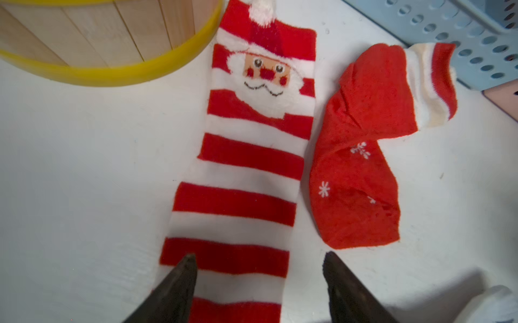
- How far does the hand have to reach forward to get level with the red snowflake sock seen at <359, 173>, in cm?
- 5.5 cm.
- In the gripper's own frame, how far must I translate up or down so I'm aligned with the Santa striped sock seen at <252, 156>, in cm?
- 3.4 cm up.
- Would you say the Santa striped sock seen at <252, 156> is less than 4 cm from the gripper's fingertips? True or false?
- False.
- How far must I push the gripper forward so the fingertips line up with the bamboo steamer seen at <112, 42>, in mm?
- 39 mm.
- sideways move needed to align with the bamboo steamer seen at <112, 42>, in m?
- 0.070 m left.
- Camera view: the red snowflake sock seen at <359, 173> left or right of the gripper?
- Right.
